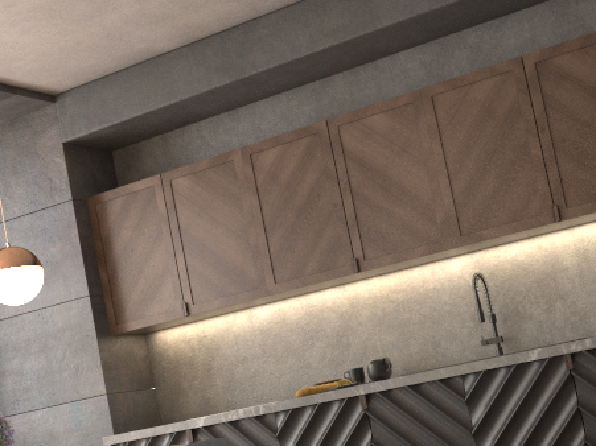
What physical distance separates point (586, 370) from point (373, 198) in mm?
1508

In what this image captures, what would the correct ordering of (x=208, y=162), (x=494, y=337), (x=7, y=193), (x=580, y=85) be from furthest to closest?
(x=7, y=193), (x=208, y=162), (x=494, y=337), (x=580, y=85)

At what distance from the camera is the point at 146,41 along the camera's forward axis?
6573 millimetres

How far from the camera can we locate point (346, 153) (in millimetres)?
6382

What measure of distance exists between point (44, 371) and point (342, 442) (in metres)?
2.11

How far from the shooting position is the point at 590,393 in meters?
5.46

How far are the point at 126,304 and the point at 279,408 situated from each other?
135 cm

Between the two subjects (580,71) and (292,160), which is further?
(292,160)

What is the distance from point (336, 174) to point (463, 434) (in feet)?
5.23

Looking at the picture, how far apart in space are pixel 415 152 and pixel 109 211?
2.03m

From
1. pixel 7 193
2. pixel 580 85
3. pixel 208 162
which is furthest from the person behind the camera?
pixel 7 193

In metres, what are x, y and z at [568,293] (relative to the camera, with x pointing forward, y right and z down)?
(6.10, 1.42, 0.37)

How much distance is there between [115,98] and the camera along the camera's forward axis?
22.9 ft

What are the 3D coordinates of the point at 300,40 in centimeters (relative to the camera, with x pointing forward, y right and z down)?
(640, 2, -99)

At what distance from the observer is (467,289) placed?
6372 mm

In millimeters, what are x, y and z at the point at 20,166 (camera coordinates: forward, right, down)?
(7296, -1721, -344)

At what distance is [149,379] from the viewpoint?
731 centimetres

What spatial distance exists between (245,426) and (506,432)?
1.50 metres

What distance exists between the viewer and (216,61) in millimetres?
6650

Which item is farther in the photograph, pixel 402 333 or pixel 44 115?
pixel 44 115

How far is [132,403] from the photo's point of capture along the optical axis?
709 centimetres

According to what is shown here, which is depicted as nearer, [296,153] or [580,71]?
[580,71]

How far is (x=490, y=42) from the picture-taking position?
639 centimetres
